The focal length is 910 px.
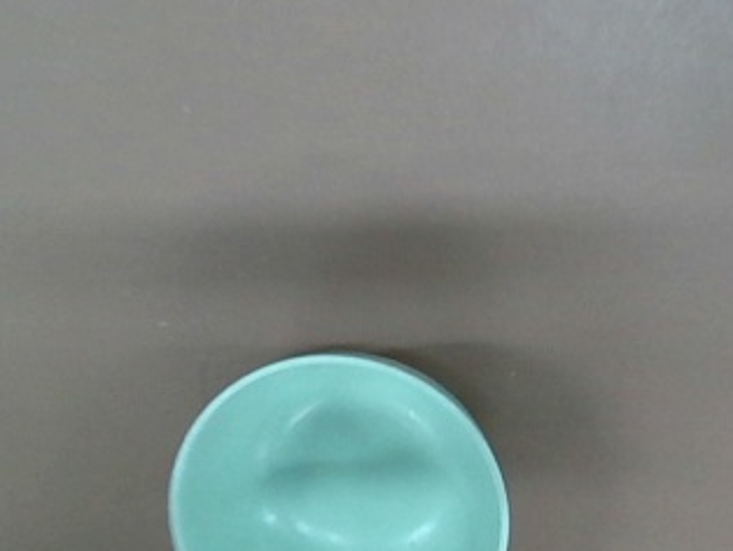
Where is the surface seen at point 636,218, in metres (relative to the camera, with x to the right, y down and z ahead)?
(0.111, -0.024, 0.361)

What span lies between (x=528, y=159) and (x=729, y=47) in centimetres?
9.1

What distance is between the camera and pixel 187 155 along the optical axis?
39.4cm

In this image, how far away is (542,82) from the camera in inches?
14.13

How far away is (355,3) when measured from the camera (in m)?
0.37

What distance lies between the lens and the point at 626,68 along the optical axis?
13.82 inches

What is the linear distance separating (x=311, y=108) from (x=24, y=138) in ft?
0.41

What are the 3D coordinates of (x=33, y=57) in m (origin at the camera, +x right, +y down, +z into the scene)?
(-0.135, -0.090, 0.399)

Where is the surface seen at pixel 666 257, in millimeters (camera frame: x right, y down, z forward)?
(124, -7, 361)

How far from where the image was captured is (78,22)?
1.289 feet

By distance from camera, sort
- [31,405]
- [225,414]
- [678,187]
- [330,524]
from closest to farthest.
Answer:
[678,187] < [225,414] < [330,524] < [31,405]

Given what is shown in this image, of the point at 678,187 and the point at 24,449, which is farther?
the point at 24,449

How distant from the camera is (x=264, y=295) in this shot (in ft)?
1.31

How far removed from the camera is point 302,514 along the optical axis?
0.41m

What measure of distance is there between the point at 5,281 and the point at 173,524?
0.13m

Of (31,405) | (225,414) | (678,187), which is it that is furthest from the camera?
(31,405)

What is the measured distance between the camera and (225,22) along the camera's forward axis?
0.38 metres

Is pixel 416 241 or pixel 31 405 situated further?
pixel 31 405

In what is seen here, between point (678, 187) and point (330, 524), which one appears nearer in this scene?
point (678, 187)

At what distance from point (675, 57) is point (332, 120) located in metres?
0.14

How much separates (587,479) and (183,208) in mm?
209

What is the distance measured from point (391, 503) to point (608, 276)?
136mm

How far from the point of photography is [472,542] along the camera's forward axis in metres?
0.37
